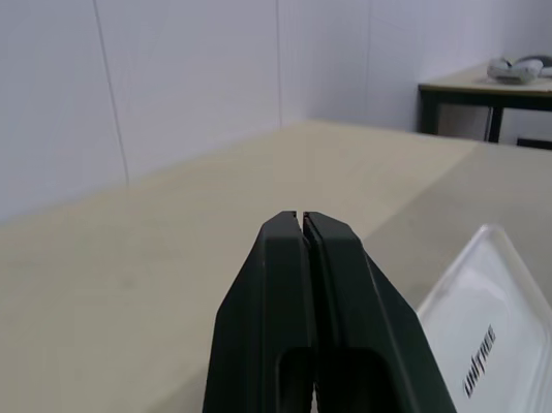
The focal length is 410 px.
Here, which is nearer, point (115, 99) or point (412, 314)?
point (412, 314)

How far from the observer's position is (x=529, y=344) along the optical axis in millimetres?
249

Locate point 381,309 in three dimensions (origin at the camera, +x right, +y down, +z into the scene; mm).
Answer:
(17, 16, 64)

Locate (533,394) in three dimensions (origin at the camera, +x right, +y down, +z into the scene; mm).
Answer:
(144, 106, 227)

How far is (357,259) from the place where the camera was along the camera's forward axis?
7.2 centimetres

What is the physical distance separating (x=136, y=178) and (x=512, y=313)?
0.528 m

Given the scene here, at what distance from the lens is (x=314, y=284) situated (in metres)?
0.072

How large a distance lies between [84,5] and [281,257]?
1.998ft

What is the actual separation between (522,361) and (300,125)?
29.83 inches

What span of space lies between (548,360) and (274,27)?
0.735m

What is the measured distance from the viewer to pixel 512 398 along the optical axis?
21.3 cm

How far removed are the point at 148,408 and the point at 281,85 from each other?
2.396 feet

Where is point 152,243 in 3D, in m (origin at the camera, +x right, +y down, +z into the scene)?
(-0.134, 0.040, 0.437)

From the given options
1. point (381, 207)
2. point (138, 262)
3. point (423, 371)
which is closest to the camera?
point (423, 371)

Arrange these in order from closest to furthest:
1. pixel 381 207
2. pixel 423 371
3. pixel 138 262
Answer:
pixel 423 371 < pixel 138 262 < pixel 381 207

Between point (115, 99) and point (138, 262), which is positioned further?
point (115, 99)

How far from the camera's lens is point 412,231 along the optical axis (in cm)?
44.8

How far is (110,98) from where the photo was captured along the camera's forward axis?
0.605 m

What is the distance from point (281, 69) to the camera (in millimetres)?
847

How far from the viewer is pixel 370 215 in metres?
0.489

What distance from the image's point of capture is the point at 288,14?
81.9 centimetres
